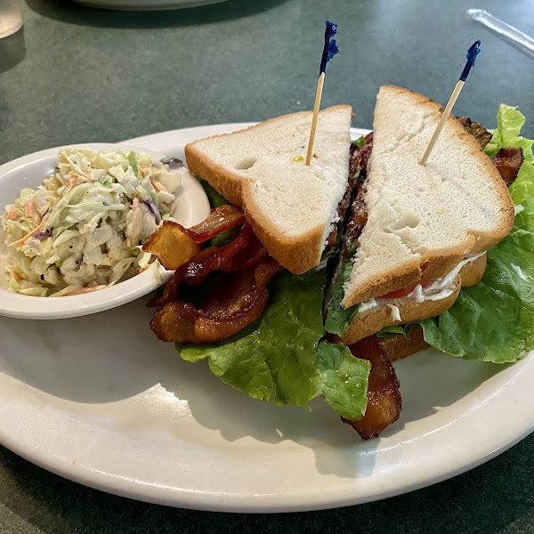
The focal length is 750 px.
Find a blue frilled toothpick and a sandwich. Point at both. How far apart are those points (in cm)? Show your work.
Blue frilled toothpick: pixel (319, 93), depth ≈ 33.7 cm
Sandwich: pixel (416, 221), depth ≈ 34.1 cm
Offset in the image plane ≈ 7.2 cm
Depth offset = 34.1 − 33.7 = 0.4 cm
Total distance = √(offset in the image plane² + depth offset²) = √(7.2² + 0.4²) = 7.2 cm
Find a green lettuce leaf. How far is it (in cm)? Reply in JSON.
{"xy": [288, 351], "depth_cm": 32.3}
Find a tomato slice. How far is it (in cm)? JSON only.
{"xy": [404, 291], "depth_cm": 32.9}
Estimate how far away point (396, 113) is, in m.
0.404
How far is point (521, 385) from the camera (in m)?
0.311
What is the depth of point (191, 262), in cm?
34.1
